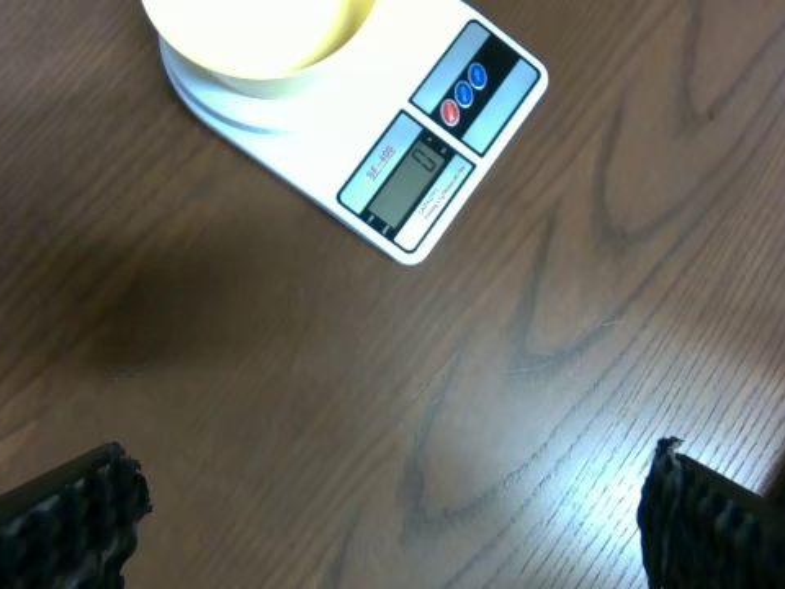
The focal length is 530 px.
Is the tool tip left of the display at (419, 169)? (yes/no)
yes
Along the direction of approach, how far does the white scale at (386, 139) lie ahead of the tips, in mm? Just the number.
246
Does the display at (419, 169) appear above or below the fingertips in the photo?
above
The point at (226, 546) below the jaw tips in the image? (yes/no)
yes
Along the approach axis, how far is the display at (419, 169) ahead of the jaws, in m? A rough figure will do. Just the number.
0.24
